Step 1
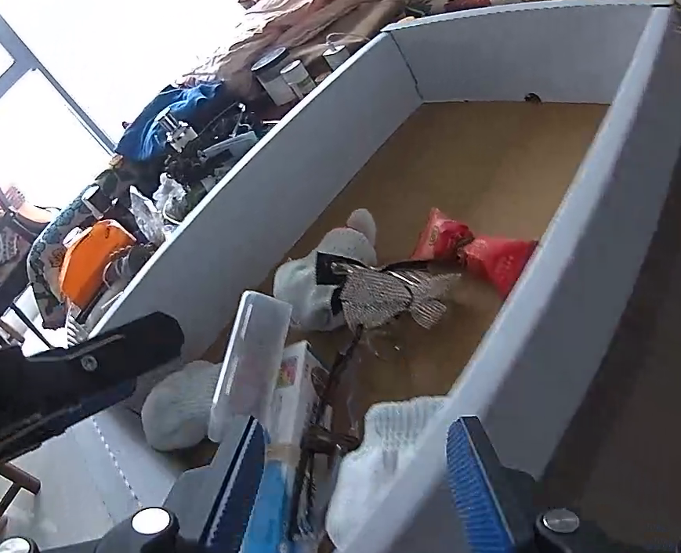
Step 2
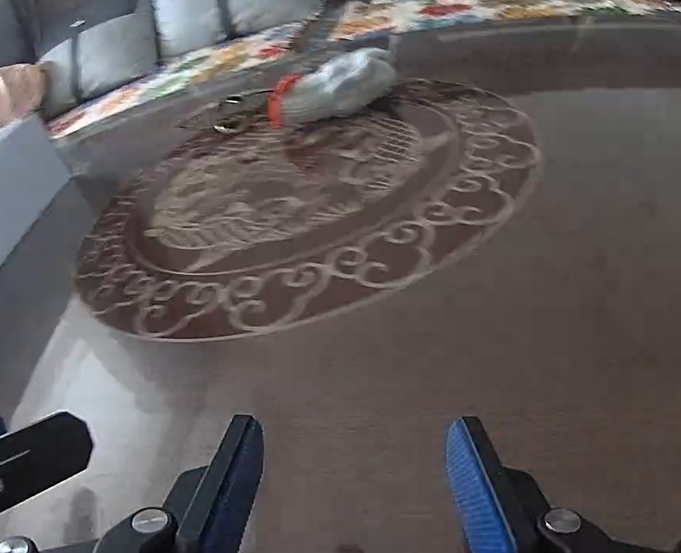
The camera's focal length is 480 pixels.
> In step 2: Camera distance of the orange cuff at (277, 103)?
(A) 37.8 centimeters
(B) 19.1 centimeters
A
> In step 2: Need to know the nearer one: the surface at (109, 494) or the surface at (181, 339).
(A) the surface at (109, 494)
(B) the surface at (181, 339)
A
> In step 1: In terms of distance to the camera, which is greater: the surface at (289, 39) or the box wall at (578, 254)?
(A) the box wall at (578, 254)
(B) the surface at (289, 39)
B
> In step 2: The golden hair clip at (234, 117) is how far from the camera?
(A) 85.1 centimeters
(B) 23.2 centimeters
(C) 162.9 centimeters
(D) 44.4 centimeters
D
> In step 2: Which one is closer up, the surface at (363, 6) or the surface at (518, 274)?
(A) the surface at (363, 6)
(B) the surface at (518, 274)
B
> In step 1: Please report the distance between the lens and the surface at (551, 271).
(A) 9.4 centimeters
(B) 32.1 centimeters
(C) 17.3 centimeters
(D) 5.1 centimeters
C
